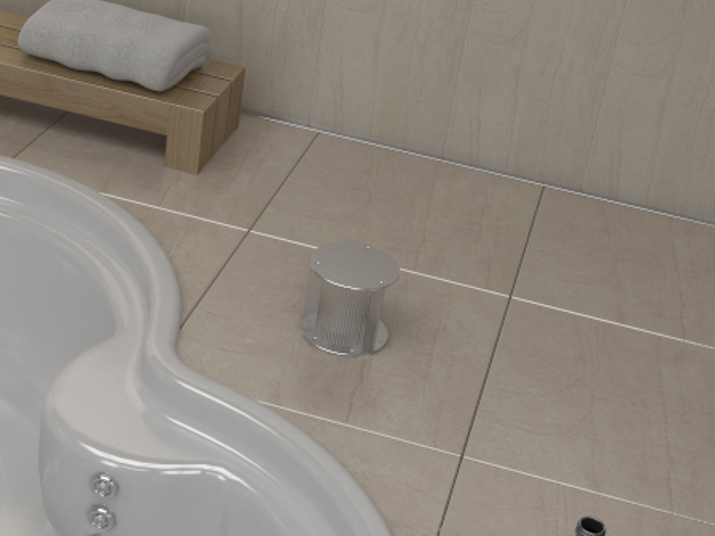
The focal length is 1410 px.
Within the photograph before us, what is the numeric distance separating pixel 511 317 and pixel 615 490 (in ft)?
1.54

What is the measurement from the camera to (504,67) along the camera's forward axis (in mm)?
2902

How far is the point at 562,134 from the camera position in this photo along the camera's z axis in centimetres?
294

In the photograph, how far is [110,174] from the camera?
2.75 metres

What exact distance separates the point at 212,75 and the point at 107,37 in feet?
0.78

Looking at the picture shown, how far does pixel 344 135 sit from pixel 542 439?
41.6 inches

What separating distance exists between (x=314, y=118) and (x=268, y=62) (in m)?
0.16

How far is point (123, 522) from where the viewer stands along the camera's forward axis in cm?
215

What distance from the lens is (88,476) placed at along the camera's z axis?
6.97 feet

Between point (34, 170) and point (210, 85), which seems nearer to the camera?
point (34, 170)

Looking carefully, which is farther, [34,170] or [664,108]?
[664,108]

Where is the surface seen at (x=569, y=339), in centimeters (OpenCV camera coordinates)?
(37, 12, 247)

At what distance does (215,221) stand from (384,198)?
0.37m

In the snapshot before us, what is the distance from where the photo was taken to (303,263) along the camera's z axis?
2564 millimetres

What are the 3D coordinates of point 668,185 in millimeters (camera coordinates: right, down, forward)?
(649, -173, 2936)

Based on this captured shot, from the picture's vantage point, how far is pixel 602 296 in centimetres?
262

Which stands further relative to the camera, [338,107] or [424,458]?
[338,107]

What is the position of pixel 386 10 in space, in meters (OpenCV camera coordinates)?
(0.06, -0.54, 2.91)

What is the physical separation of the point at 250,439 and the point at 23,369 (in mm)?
794

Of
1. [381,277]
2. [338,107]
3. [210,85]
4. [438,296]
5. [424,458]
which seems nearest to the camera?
[424,458]

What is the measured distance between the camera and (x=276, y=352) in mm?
2306

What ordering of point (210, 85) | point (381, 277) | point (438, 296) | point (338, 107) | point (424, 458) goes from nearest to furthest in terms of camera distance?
point (424, 458) → point (381, 277) → point (438, 296) → point (210, 85) → point (338, 107)

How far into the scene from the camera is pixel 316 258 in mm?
2321
